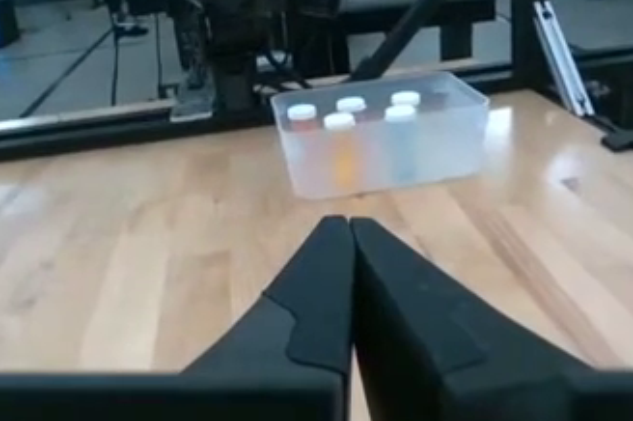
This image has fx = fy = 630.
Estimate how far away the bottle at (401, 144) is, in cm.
55.0
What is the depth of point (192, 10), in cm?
71.1
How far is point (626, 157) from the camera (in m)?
0.554
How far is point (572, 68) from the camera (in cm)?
69.2
